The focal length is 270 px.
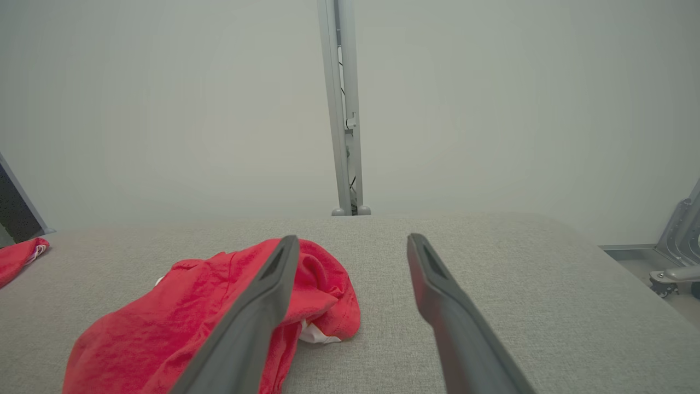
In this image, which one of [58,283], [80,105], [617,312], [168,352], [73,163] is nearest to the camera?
[168,352]

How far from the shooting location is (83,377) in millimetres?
178

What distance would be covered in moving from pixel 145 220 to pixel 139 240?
0.48 metres

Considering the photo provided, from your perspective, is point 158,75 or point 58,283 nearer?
point 58,283

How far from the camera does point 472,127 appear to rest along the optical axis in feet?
2.22

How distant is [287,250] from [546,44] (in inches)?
30.79

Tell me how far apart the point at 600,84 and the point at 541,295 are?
0.64m

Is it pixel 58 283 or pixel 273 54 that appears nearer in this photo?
pixel 58 283

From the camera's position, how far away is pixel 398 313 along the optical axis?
0.28 meters

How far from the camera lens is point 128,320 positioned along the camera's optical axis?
0.20 metres

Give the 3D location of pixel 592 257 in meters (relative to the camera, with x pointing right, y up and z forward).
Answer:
(0.326, -0.051, 0.352)

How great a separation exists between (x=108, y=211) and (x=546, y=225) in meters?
1.15

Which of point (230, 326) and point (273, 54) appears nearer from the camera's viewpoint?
point (230, 326)

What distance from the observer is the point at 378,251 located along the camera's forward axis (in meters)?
0.37

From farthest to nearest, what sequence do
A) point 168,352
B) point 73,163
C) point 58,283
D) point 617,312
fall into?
point 73,163
point 58,283
point 617,312
point 168,352

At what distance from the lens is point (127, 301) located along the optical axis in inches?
12.37

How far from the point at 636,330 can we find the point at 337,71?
2.221ft

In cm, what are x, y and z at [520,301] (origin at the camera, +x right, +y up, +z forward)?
(18.2, -8.7, 28.3)

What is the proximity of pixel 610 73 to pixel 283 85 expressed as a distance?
77.2cm

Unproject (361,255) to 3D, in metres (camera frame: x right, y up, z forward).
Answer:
(0.016, -0.049, 0.365)

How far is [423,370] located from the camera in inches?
8.84

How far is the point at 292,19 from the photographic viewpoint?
586 millimetres

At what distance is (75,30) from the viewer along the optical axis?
23.44 inches
